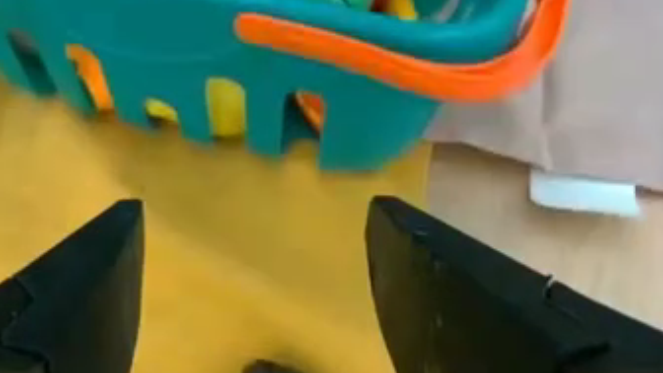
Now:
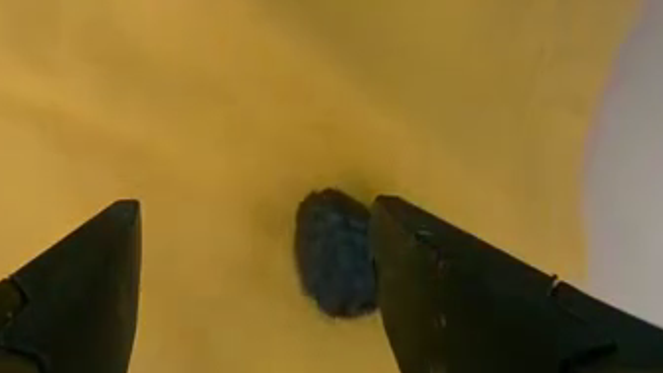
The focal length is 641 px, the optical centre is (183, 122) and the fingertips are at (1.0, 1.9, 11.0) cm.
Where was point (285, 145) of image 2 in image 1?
[223, 335]
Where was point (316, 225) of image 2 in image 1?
out of view
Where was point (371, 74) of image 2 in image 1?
[273, 276]
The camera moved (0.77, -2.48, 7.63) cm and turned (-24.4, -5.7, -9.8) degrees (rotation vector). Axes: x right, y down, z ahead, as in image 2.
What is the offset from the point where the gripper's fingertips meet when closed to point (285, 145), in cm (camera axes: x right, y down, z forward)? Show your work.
Same point in image 1: (223, 335)
Lens distortion: small
Corrected for the turn = (223, 335) rotated by (24.4, 5.7, 9.8) degrees = (272, 65)
Parallax in y = 65 - 145 = -80 px
Pixels from centre = 65 - 122 = -57 px
Depth = (focal length * move down - pixels from centre * move ahead) / parallax = (641 * (-2.48) - (-57) * 7.63) / (-80) = (-1589.68 - (-434.91)) / (-80) = -1154.77 / (-80) = 14.4 cm
Right of the camera = (x - centre x) * depth / focal length = (285 - 183) * 14.4 / 641 = 2.3 cm
Down from the camera = (y - centre y) * depth / focal length = (145 - 122) * 14.4 / 641 = 0.5 cm
Offset = (right, down, depth) - fingertips = (2.3, 0.5, 14.4) - (1.0, 1.9, 11.0) = (1.3, -1.4, 3.4) cm
Between the fingers? no
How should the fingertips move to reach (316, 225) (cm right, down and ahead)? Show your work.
Same point in image 1: out of view, so can't triangulate
Depth ~ 14.4 cm
Right of the camera = (x - centre x) * depth / focal length = (316 - 183) * 14.4 / 641 = 3.0 cm
Down from the camera = (y - centre y) * depth / focal length = (225 - 122) * 14.4 / 641 = 2.3 cm
Offset = (right, down, depth) - fingertips = (3.0, 2.3, 14.4) - (1.0, 1.9, 11.0) = (2.0, 0.4, 3.4) cm
Between the fingers? no
